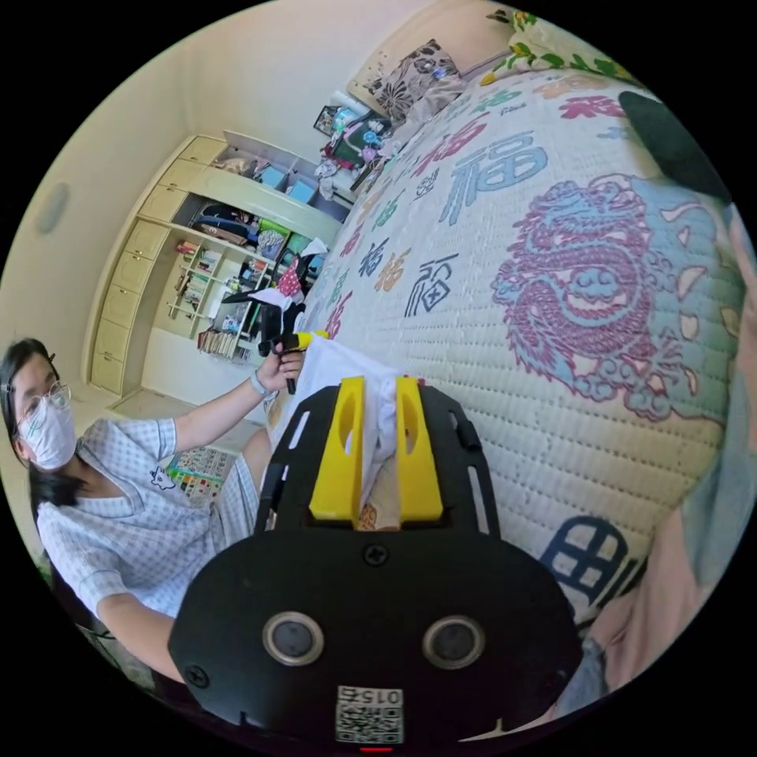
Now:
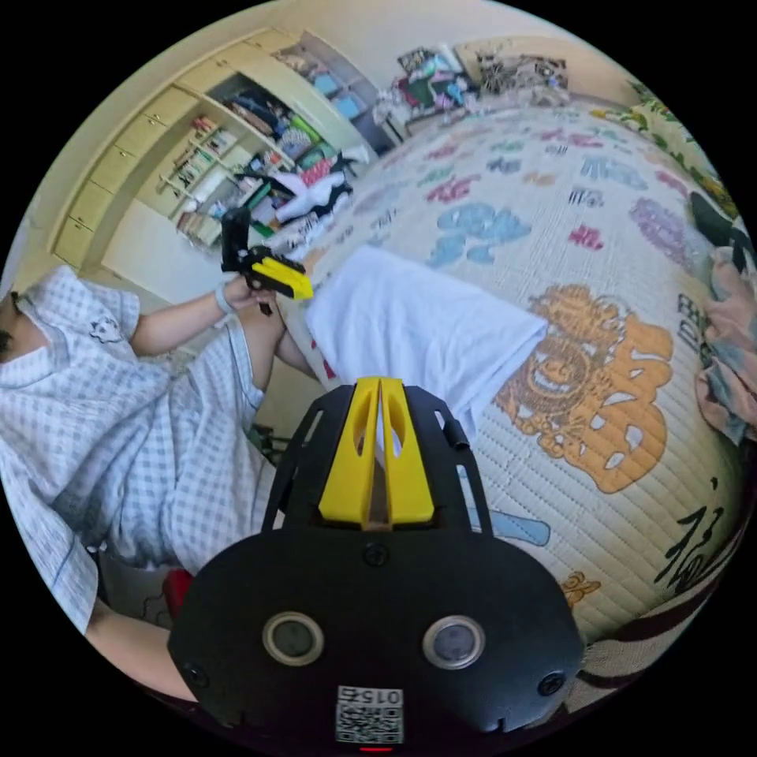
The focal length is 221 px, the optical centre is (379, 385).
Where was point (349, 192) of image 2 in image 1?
[303, 310]
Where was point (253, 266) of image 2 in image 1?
moved
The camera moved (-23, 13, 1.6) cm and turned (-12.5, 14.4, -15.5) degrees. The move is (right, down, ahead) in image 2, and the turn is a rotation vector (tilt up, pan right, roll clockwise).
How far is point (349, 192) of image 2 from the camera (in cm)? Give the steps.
Same point in image 1: (303, 310)
Lens distortion: too large to triangulate
Estimated depth ~ 54.6 cm
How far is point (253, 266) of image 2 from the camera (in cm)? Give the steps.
Same point in image 1: it moved, so can't triangulate
Estimated depth ~ 26.9 cm
